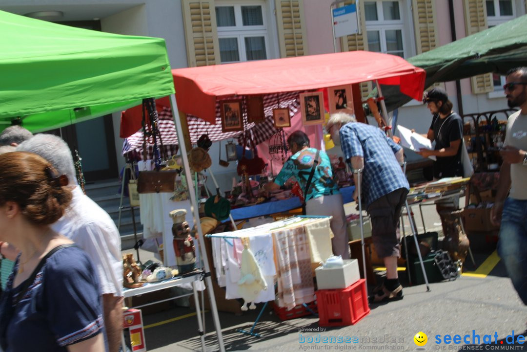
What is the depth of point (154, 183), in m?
4.949
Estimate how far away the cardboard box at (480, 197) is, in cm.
749.2
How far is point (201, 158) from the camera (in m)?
5.684
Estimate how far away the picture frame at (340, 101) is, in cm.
672.3
